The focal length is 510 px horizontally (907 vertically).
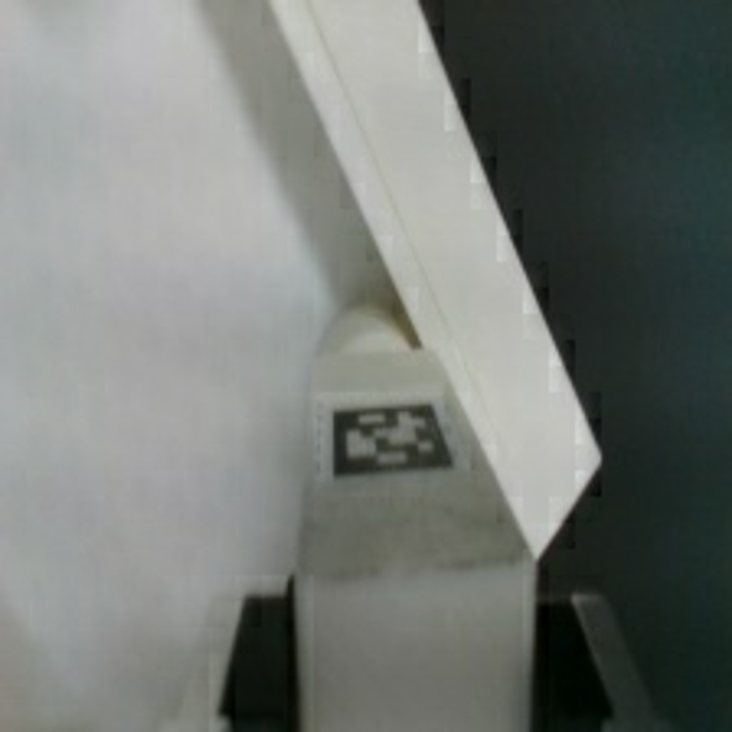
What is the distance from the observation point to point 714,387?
0.575 feet

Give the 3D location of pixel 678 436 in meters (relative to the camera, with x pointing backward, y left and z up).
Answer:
(-0.176, -0.104, -0.015)

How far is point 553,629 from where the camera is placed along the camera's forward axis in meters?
0.079

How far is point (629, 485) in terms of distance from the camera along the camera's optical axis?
176 millimetres

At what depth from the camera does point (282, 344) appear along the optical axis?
0.155 meters

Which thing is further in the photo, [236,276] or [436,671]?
[236,276]

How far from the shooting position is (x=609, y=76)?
15.8 cm

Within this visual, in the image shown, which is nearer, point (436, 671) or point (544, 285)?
point (436, 671)

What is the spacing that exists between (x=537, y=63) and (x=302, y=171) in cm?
7.3

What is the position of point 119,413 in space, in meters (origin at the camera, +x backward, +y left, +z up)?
(-0.153, 0.074, -0.009)

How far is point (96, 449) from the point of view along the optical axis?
15.3 cm

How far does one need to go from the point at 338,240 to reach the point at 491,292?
47 mm

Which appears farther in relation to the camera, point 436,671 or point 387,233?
point 387,233

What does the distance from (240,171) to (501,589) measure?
0.352ft

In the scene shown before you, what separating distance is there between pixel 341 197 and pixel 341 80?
3.1 centimetres

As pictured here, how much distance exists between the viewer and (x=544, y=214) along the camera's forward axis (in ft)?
0.528

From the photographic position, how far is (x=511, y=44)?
153 mm
